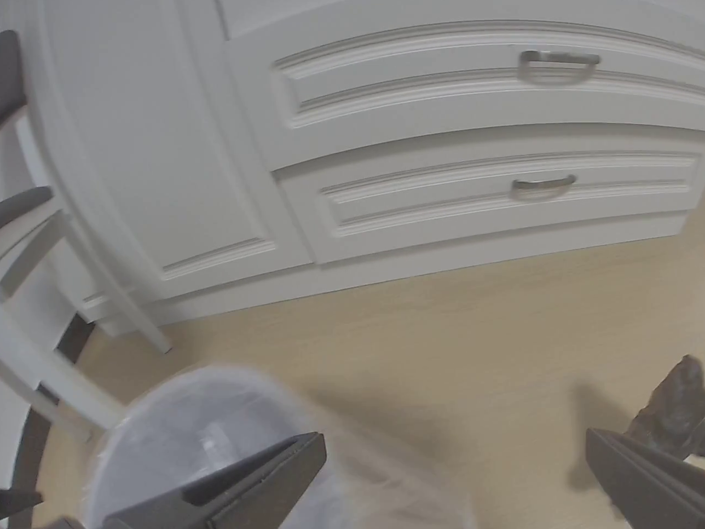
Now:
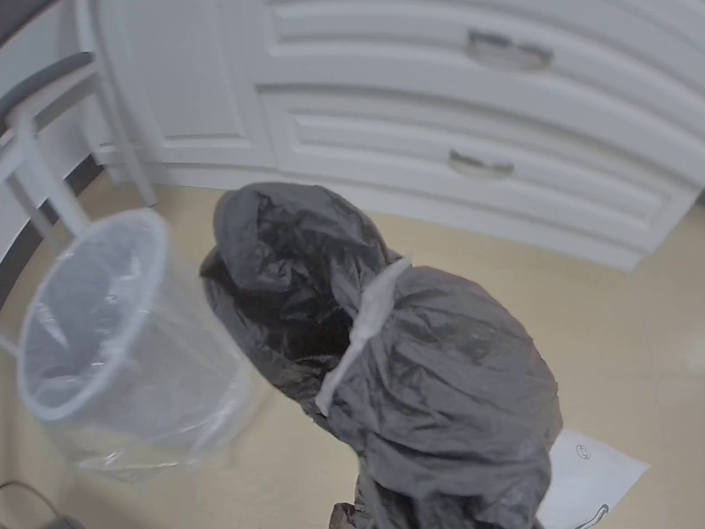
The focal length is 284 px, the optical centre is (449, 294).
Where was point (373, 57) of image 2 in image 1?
[420, 101]
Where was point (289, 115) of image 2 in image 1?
[321, 197]
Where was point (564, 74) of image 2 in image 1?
[606, 74]
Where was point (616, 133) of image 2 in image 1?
[656, 116]
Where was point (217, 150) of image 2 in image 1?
[234, 265]
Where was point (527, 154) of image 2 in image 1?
[585, 160]
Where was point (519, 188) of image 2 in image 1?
[581, 197]
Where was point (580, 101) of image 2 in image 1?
[624, 95]
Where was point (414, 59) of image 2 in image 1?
[466, 93]
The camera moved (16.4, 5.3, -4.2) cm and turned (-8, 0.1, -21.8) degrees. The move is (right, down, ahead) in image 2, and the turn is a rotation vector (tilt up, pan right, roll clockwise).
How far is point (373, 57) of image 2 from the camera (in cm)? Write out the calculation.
Match in image 1: (420, 101)
Lens distortion: too large to triangulate
Depth ≈ 30.9 cm
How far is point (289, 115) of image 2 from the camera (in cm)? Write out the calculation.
Match in image 1: (321, 197)
Lens distortion: too large to triangulate
Depth ≈ 40.1 cm
